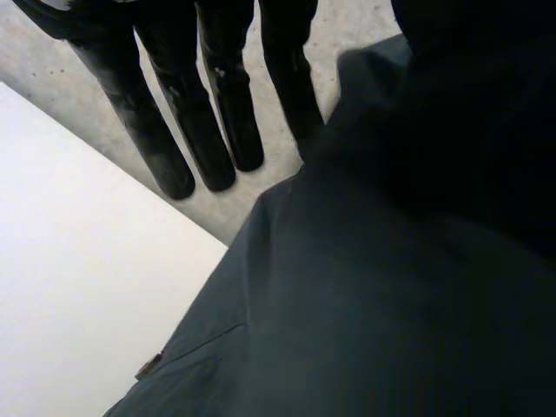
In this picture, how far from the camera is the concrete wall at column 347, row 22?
47.1cm.

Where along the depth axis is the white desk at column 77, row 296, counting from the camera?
45.5cm.

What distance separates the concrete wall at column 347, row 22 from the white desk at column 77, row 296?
52.7cm.

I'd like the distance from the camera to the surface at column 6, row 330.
42.3cm.

